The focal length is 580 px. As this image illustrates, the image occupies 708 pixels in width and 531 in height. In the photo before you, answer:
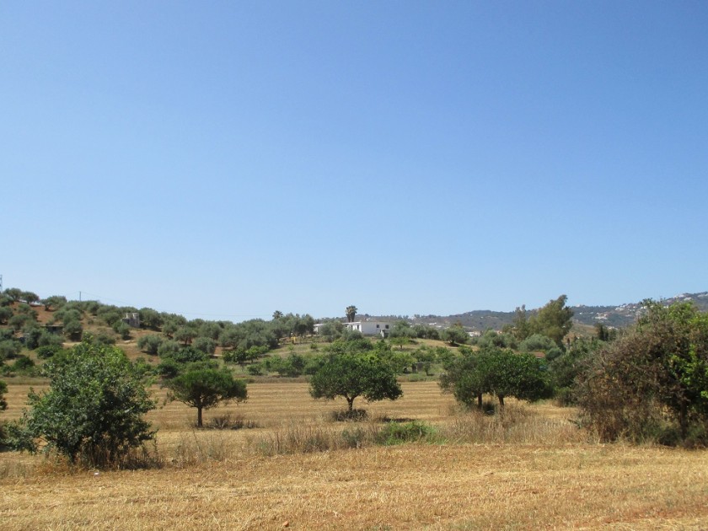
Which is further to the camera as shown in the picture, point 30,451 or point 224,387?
point 224,387

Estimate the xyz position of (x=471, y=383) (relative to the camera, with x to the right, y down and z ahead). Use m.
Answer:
(7.12, 7.20, 35.24)

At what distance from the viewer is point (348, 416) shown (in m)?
35.4

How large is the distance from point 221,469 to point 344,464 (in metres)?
2.92

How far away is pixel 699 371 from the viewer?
16.4 metres

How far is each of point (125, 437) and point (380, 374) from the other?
24009mm

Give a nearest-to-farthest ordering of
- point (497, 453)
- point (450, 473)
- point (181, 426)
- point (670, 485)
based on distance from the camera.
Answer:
point (670, 485), point (450, 473), point (497, 453), point (181, 426)

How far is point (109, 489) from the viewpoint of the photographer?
11214mm

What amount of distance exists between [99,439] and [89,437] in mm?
225

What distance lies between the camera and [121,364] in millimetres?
15096

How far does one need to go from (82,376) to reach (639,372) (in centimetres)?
1552

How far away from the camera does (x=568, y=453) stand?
15.2 meters

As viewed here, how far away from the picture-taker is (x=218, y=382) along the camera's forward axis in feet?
111

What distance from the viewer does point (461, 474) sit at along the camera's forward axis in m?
12.5

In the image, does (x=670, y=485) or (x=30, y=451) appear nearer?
(x=670, y=485)

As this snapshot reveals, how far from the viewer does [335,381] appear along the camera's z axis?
36136mm

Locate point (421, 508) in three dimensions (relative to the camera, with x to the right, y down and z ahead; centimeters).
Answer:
(110, 397, 945)

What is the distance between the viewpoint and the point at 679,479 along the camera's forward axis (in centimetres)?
1147

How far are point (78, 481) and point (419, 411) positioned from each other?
28.0 m

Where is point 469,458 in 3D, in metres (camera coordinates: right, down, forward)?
(2.90, 4.87, 14.68)

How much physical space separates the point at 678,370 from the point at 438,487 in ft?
31.8

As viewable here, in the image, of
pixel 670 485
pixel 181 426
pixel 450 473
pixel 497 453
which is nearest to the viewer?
pixel 670 485

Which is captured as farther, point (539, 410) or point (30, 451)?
point (539, 410)
